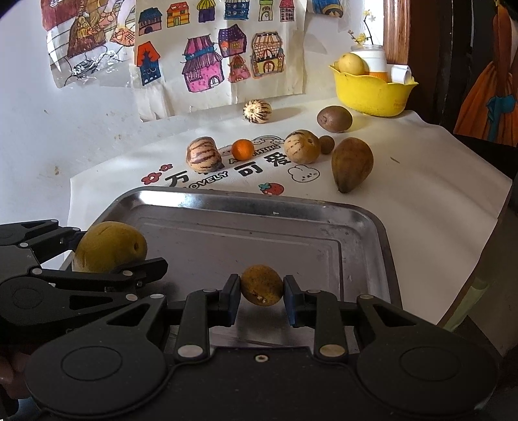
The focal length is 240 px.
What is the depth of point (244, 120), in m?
0.457
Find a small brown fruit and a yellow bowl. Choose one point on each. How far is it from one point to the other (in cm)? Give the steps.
Small brown fruit: at (261, 284), depth: about 13.3 cm
Yellow bowl: at (365, 94), depth: about 41.4 cm
Offset in the image plane: about 36.8 cm
Depth offset = 41.4 - 13.3 = 28.1 cm
Straight-line distance = sqrt(offset in the image plane^2 + depth offset^2) = sqrt(36.8^2 + 28.1^2) = 46.3 cm
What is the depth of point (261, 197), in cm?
25.6
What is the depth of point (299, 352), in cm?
5.7
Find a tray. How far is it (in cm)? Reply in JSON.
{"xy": [209, 234], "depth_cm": 24.1}
